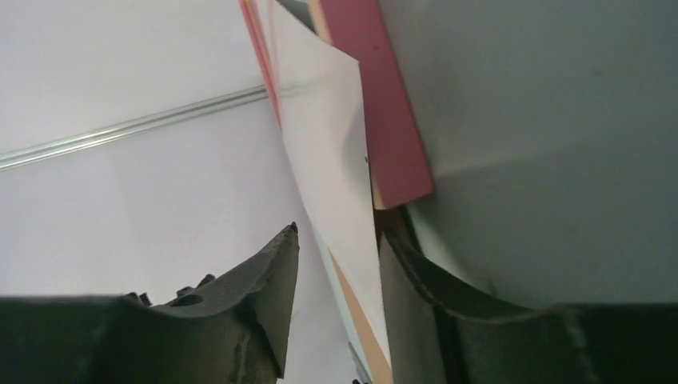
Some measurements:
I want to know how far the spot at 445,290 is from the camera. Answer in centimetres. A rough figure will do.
8
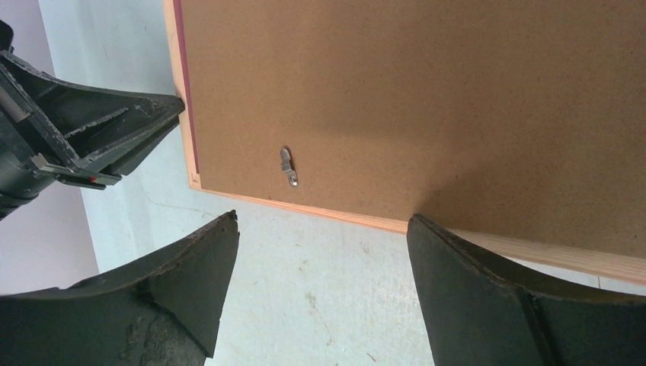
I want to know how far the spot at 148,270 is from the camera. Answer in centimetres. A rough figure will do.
8
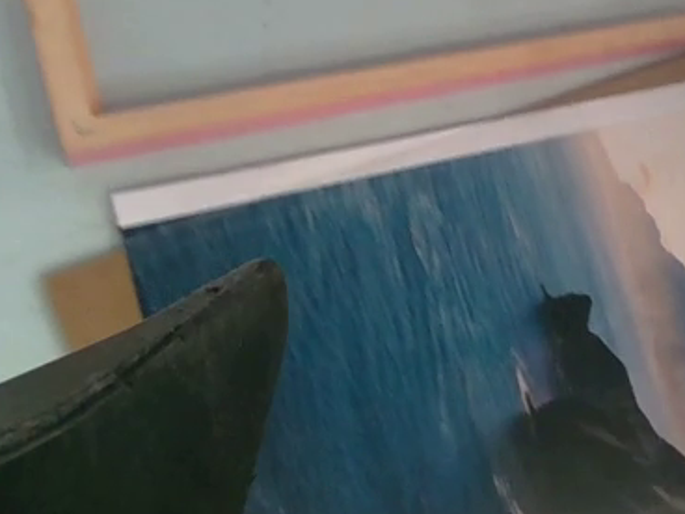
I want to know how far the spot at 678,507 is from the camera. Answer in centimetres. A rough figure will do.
41
